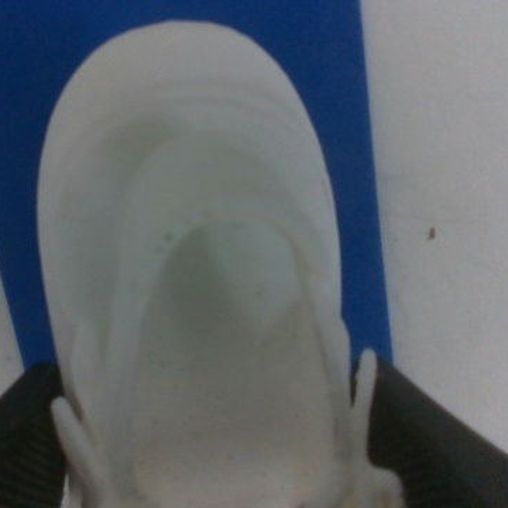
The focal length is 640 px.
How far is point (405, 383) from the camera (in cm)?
10.6
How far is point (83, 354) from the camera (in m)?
0.144
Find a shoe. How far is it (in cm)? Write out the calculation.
Position in the image: (208, 421)
Opposite edges: (48, 304), (337, 254)
Span in the image = √((337 − 48)² + (304 − 254)²) = 293 px
Physical span ≈ 6.9 cm
Distance = focal length × physical span / span in the image = 640 × 6.9 / 293 = 15.1 cm
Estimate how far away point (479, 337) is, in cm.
16.0
